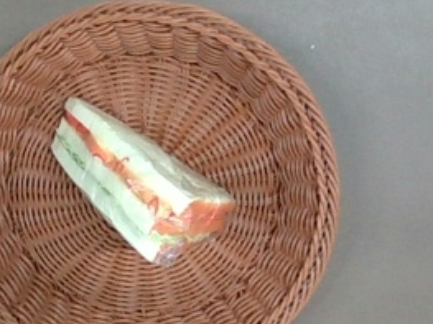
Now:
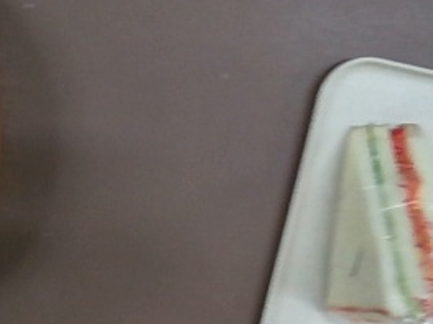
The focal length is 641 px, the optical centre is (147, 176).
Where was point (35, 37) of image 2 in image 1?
[323, 72]
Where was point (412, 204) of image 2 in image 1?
out of view
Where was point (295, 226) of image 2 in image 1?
out of view
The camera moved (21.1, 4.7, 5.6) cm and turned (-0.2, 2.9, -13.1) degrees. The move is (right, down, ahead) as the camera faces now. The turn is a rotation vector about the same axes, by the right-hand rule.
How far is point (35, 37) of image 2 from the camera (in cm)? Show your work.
Match in image 1: (323, 72)
Lens distortion: small
With the camera's turn undone = (323, 72) rotated by (0.2, -2.9, 13.1) degrees = (308, 110)
Disparity in x = 308 - 35 = 273 px
Pixels from centre = 308 - 147 = 161 px
Depth = (focal length * move right - pixels from centre * move ahead) / disparity = (641 * 21.1 - 161 * 5.6) / 273 = (13525.1 - 901.6) / 273 = 12623.5 / 273 = 46.2 cm
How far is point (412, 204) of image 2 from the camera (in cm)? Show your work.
Match in image 1: out of view, so can't triangulate
Depth by eye ≈ 40.9 cm
